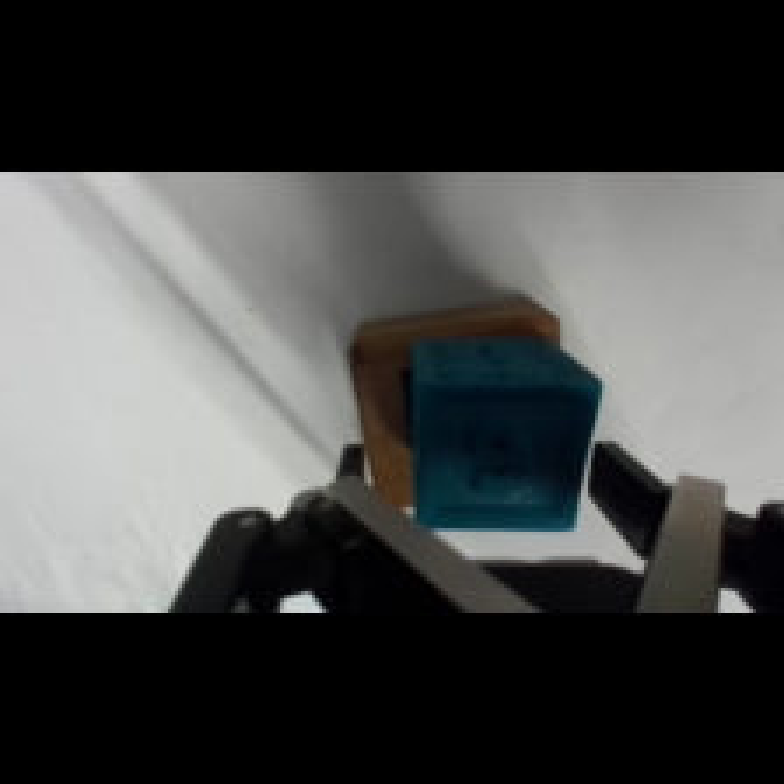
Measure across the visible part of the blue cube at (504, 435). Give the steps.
Actual span ≈ 5.7 cm
Endpoints: (414, 435), (589, 435)
Span in the image = 589 - 414 = 175 px
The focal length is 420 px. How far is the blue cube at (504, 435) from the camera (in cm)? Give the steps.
Distance from the camera = focal length * actual span / span in the image = 420 * 5.7 / 175 = 13.7 cm
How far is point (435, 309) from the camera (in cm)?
20.5
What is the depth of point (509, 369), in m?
0.143
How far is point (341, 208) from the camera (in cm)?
18.9
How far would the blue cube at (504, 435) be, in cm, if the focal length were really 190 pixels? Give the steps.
Distance from the camera = focal length * actual span / span in the image = 190 * 5.7 / 175 = 6.2 cm
